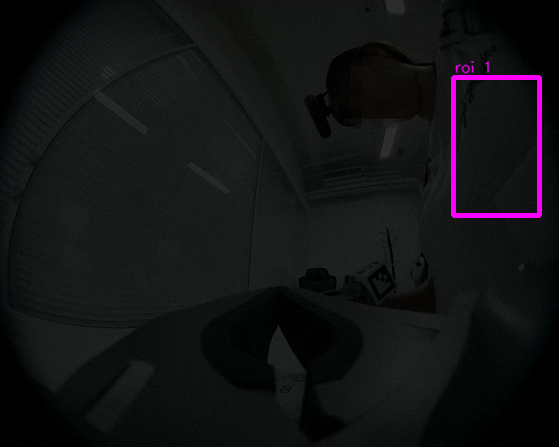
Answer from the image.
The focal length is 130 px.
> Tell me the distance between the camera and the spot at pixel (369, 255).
About 7.7 feet
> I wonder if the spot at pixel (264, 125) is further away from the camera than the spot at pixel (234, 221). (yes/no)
Yes
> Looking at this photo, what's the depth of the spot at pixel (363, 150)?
About 7.4 feet
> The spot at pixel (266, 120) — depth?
About 4.5 feet
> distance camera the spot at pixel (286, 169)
About 6.0 feet
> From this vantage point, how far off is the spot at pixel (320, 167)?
About 9.3 feet
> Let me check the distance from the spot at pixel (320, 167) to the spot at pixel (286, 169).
About 4.7 feet
